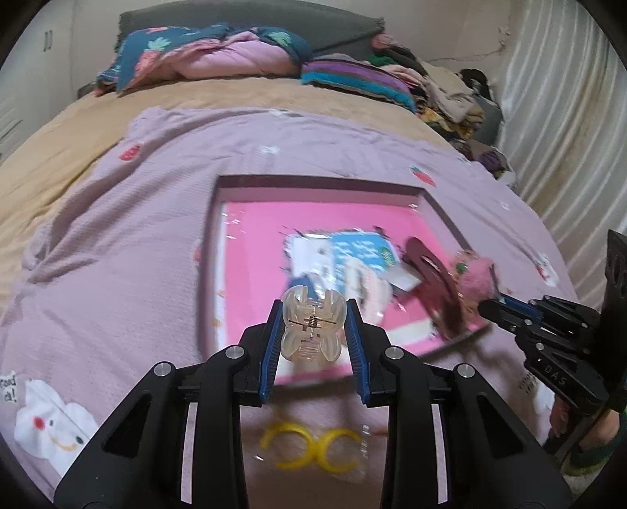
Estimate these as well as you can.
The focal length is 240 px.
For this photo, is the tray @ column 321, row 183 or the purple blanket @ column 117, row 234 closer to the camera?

the purple blanket

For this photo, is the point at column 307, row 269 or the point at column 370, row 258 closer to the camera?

the point at column 307, row 269

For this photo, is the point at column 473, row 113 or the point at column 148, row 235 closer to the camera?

the point at column 148, row 235

